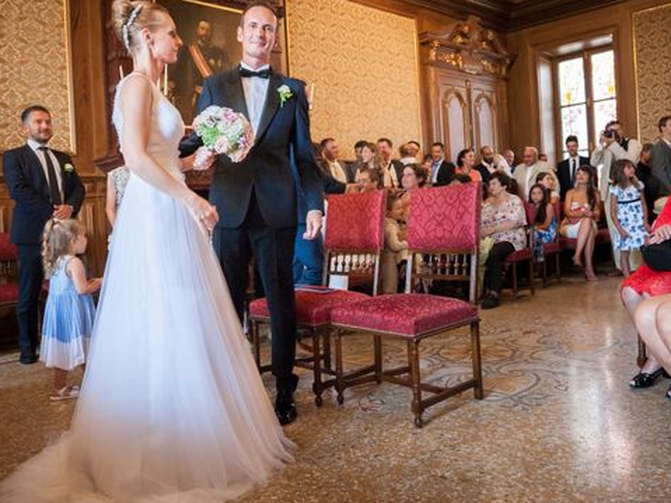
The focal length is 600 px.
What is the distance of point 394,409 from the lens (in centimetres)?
284

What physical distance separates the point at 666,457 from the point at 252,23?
2.22 m

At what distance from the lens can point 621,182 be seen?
5.73m

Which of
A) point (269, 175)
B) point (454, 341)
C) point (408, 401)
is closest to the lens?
point (269, 175)

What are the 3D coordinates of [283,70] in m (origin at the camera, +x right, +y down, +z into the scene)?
(-0.61, -2.15, 7.09)

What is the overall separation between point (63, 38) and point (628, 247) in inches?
226

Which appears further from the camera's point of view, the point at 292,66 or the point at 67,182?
the point at 292,66

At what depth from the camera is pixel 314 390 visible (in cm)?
300

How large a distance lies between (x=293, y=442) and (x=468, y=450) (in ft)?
2.25

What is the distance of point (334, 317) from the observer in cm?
287

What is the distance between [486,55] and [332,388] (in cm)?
858

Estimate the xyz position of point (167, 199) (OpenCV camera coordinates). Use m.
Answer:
(-0.59, -0.18, 2.13)

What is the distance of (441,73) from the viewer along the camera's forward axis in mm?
9417

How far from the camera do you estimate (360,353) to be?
13.1ft

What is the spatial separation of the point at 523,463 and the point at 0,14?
5.46 m

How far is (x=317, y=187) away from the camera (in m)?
2.65

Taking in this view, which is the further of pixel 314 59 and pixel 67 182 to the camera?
pixel 314 59

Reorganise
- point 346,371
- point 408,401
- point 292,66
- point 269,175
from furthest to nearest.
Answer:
1. point 292,66
2. point 346,371
3. point 408,401
4. point 269,175

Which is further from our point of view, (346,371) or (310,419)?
(346,371)

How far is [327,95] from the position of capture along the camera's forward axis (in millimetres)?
7830

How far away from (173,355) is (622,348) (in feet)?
9.29

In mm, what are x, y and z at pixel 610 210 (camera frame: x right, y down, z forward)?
(2784, -412, 6033)

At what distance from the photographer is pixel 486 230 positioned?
5942 mm
